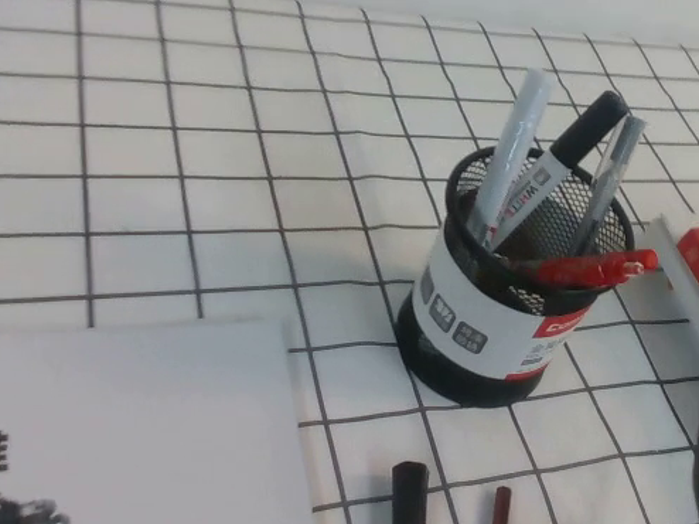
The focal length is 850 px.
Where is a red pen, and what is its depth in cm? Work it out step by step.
Pixel: (600, 269)
Edge pixels: (532, 277), (656, 264)
Span in the image = √((656 − 532)² + (277 − 264)²) = 125 px
Actual span ≈ 5.1 cm
Depth = focal length × actual span / span in the image = 850 × 5.1 / 125 = 34.7 cm
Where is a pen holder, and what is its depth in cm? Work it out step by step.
Pixel: (481, 327)
Edge pixels: (430, 252), (586, 311)
Span in the image = √((586 − 430)² + (311 − 252)²) = 167 px
Actual span ≈ 7.6 cm
Depth = focal length × actual span / span in the image = 850 × 7.6 / 167 = 38.7 cm
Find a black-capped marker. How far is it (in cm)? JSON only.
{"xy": [412, 475], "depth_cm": 37.5}
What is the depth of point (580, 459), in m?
0.42
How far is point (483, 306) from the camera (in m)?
0.37
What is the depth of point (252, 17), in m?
0.59
